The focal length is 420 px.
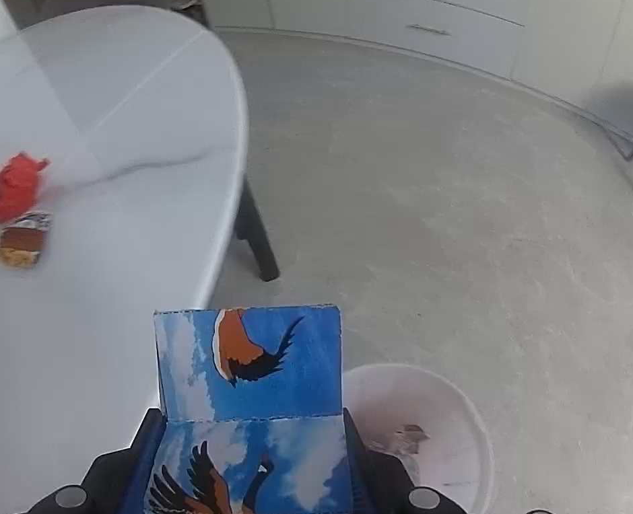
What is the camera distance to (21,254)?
29.5 centimetres

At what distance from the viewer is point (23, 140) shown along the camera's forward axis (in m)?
0.42

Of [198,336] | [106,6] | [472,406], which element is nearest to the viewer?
[198,336]

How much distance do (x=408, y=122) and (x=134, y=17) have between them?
1157 mm

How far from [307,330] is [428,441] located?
1.739 ft

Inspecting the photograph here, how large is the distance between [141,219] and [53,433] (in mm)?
187

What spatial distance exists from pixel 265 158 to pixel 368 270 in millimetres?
573

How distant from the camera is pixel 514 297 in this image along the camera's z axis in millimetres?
1117

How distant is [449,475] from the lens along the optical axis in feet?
1.60

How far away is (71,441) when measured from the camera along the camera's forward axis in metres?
0.22

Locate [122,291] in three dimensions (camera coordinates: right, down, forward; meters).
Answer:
(-0.145, 0.024, 0.288)

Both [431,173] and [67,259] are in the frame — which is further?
[431,173]

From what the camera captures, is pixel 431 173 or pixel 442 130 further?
pixel 442 130

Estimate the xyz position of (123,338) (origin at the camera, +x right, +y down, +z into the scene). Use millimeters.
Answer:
(-136, 56, 267)

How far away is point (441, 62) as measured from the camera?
1.79 meters

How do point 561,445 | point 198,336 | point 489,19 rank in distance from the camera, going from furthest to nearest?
point 489,19 → point 561,445 → point 198,336

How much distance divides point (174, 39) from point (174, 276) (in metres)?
0.41

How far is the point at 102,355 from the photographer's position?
259 mm

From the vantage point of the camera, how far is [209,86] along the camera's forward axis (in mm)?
433

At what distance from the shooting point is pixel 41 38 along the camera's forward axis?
0.65 meters

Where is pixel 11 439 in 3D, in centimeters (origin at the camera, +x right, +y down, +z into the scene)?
(-22.1, 12.9, 22.1)

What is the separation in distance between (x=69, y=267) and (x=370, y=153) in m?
1.27

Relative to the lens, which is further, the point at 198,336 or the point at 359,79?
the point at 359,79
